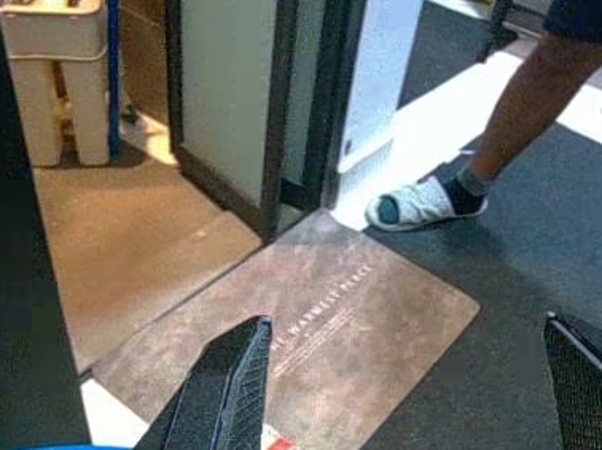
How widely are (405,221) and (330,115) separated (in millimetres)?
258

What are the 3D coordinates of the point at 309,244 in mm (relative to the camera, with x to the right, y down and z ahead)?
(18, 36, 1181)

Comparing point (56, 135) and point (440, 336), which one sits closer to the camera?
point (440, 336)

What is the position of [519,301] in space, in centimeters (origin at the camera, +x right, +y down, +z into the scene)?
(39.4, 13.7, 112.4)

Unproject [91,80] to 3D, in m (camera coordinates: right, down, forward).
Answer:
(-0.387, -0.268, 1.226)

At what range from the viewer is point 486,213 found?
1308mm

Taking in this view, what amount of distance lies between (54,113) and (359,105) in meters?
0.595

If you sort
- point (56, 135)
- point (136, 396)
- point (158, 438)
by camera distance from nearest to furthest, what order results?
point (158, 438)
point (136, 396)
point (56, 135)

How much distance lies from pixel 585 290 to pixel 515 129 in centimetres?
33.3

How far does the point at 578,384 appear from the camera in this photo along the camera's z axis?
0.308ft

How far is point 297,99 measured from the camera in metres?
1.103

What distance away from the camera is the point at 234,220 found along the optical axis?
48.45 inches

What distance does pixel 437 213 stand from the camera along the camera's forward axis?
1.232m

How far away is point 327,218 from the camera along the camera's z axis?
1242 mm

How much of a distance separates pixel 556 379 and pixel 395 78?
1177mm

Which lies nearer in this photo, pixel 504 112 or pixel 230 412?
pixel 230 412

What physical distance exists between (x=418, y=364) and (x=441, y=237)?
1.062ft

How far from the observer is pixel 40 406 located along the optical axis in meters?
0.522

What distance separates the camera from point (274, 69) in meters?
0.992

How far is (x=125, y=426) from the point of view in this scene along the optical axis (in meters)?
0.866

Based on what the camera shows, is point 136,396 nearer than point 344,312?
Yes

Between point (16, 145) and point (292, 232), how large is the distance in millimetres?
824

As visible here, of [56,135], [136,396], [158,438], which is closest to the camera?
[158,438]
